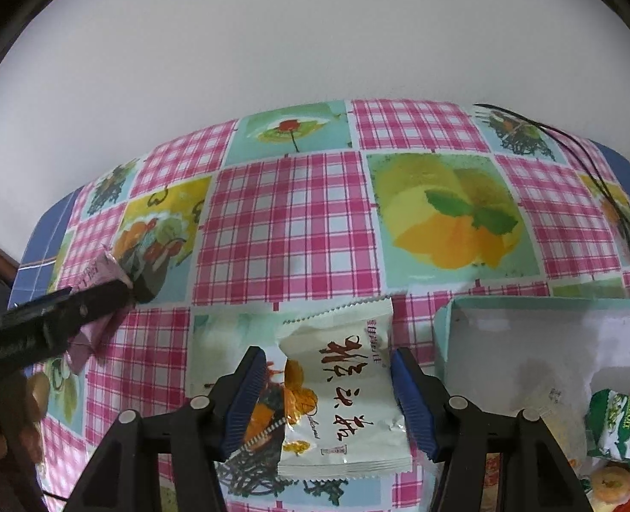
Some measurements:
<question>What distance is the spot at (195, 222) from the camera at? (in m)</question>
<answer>about 0.192 m</answer>
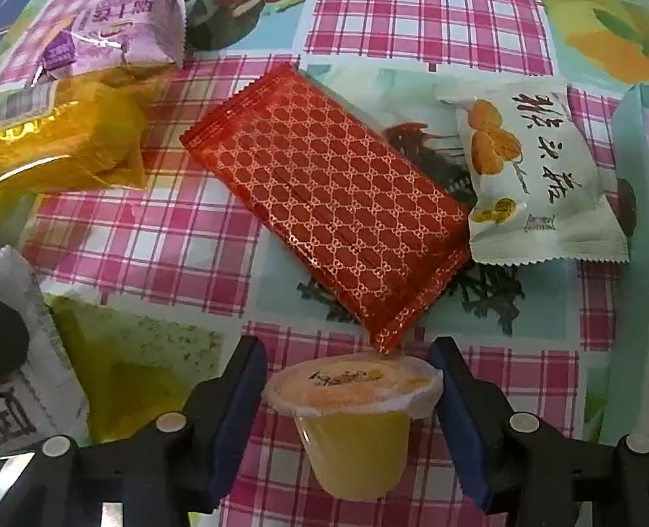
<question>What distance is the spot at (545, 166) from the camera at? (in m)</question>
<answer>about 0.125 m</answer>
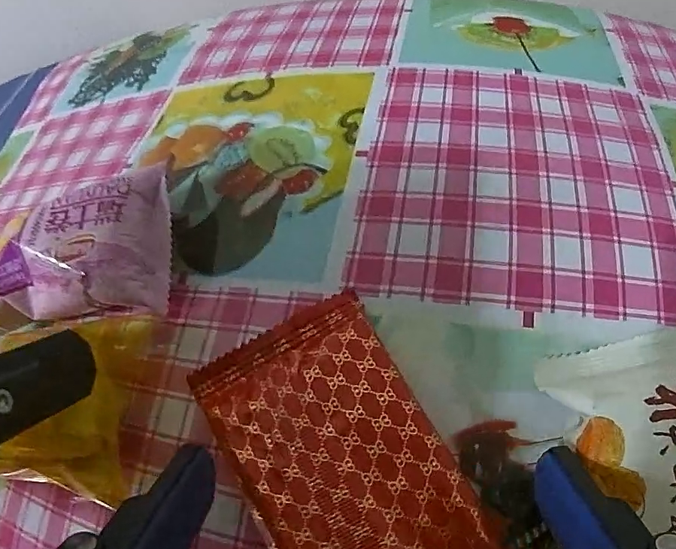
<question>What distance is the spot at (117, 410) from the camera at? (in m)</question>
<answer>about 0.129 m</answer>
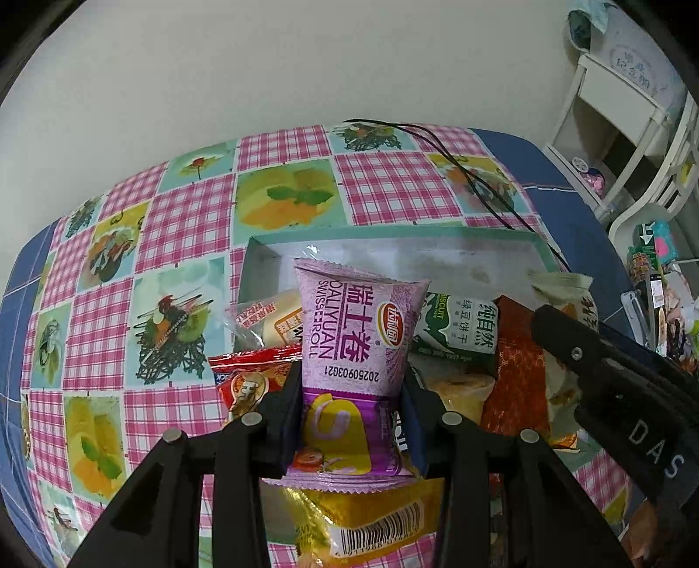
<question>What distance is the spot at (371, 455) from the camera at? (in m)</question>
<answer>about 0.084 m</answer>
